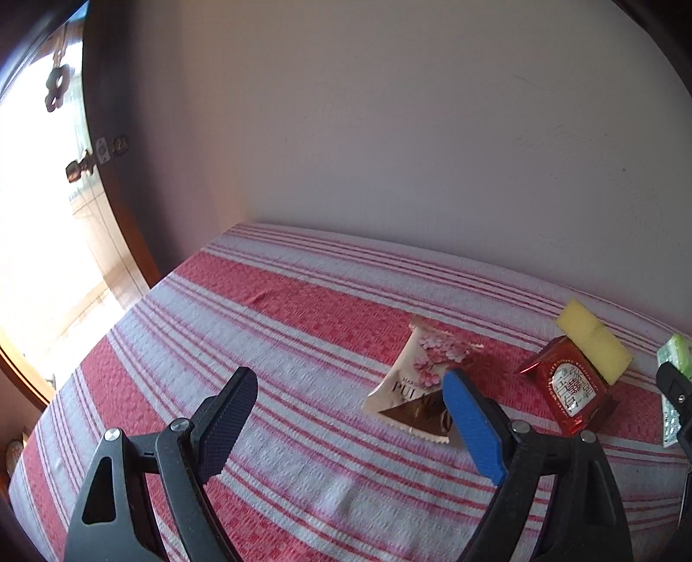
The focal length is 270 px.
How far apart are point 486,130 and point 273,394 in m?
0.269

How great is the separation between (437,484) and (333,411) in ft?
0.241

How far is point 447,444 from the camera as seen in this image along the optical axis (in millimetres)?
121

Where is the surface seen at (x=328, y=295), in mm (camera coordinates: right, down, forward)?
(-16, 0, 227)

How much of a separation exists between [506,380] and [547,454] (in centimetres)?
10.6

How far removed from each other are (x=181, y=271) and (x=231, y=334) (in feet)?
0.509

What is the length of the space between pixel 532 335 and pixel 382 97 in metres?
0.248

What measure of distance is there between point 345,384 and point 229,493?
0.099m

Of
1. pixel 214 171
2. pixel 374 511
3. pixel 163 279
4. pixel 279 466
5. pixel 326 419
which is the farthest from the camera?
pixel 214 171

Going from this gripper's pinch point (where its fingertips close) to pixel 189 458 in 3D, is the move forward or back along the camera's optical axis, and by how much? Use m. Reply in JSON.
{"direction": "back", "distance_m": 0.075}

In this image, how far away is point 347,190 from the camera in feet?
0.940

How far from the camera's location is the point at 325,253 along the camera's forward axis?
281 millimetres

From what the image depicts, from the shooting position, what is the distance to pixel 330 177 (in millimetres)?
285

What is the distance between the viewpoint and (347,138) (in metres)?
0.244

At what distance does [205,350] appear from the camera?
0.610ft

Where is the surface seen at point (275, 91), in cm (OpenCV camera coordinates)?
(-8.4, -23.9, 23.3)

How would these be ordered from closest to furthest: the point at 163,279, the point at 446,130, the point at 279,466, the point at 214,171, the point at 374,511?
the point at 374,511, the point at 279,466, the point at 446,130, the point at 163,279, the point at 214,171

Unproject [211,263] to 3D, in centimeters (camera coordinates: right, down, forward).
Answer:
(-16.3, -3.9, 28.8)

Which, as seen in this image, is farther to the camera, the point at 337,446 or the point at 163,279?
the point at 163,279

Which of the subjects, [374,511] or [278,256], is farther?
[278,256]

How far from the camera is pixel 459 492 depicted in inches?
3.89

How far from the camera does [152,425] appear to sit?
13.3 centimetres

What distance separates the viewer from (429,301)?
0.694 feet

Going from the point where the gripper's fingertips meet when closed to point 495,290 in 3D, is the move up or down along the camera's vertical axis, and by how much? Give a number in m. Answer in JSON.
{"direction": "up", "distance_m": 0.040}

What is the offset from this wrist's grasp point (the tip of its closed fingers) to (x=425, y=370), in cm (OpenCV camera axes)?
(4.3, 0.6, 0.6)

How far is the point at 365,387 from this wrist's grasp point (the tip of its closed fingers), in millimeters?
35

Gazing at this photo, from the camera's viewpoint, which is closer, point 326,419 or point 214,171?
point 326,419
